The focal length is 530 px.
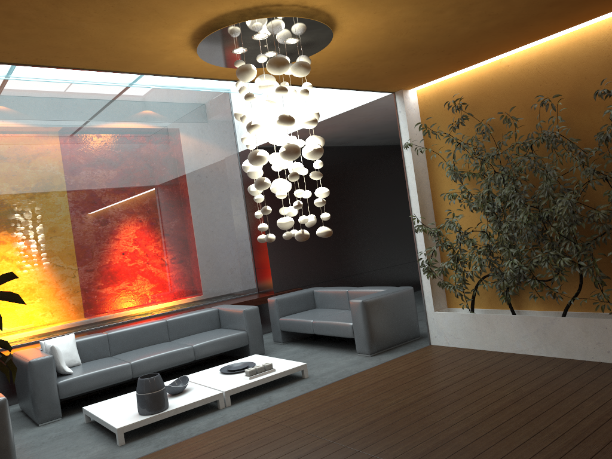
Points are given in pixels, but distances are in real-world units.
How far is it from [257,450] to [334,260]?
5802 mm

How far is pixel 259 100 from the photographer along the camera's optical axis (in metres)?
8.37

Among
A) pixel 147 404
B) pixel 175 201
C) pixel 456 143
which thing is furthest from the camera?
pixel 175 201

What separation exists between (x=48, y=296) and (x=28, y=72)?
2.83m

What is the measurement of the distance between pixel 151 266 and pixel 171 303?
65cm

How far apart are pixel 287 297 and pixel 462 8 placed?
470 centimetres

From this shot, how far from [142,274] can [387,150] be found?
540 centimetres

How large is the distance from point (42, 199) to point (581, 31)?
6555 millimetres

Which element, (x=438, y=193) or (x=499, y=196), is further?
(x=438, y=193)

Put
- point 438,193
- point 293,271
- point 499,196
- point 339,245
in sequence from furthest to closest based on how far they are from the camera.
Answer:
point 339,245 → point 293,271 → point 438,193 → point 499,196

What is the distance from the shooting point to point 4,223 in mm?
6746

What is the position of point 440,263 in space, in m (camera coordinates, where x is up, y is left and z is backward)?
(-0.40, -1.59, -6.27)

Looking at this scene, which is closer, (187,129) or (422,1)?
(422,1)

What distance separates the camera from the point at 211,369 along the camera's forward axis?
594 centimetres

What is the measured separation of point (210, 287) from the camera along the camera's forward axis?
845 centimetres

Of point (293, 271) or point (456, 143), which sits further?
point (293, 271)

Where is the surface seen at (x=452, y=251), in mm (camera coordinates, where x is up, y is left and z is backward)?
(-244, -1598, -5774)

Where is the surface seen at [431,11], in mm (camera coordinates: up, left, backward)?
(1595, -914, -3870)

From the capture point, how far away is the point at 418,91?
20.5 ft

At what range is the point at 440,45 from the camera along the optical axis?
4696mm

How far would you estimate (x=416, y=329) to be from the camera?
6573 millimetres

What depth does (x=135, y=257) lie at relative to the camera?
7.75 m

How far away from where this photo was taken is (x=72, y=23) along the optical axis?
3.24 metres
